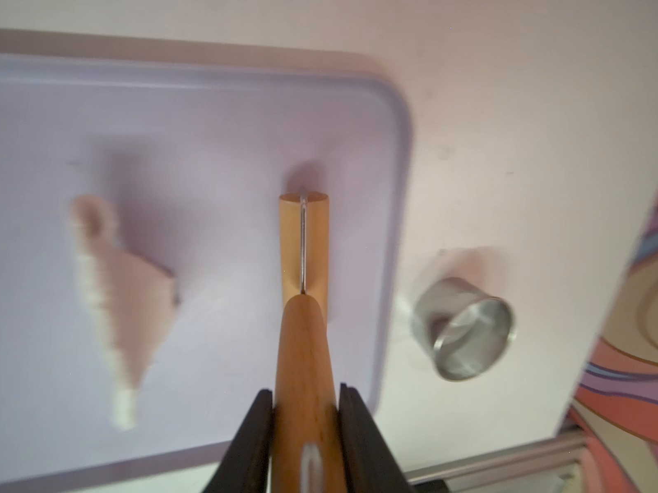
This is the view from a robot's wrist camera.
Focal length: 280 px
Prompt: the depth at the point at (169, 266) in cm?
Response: 16.5

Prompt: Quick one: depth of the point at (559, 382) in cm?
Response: 34.3

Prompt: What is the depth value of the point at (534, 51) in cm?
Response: 18.8

